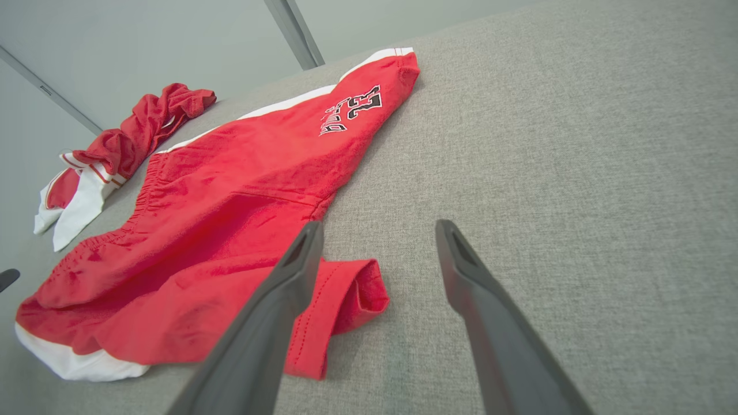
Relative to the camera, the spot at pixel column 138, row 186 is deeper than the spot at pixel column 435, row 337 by 216 millimetres.
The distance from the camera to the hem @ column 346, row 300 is 137 millimetres.
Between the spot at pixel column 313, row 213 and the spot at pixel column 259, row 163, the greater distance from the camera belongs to the spot at pixel column 259, row 163.
